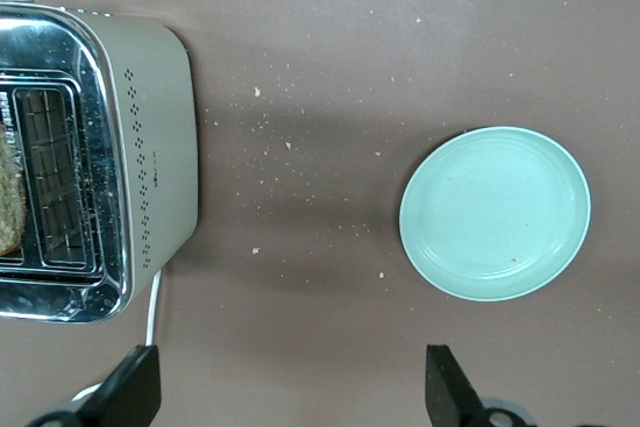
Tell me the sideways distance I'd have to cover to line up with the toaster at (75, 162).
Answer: Something like 17.1 centimeters left.
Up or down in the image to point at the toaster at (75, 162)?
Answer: Looks like up.
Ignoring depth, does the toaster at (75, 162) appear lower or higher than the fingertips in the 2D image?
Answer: The toaster at (75, 162) is higher in the 2D image.
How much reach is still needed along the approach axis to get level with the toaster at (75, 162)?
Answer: 16.9 centimeters along the approach axis.
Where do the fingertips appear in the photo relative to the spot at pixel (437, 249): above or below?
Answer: In the photo, the fingertips are below the spot at pixel (437, 249).
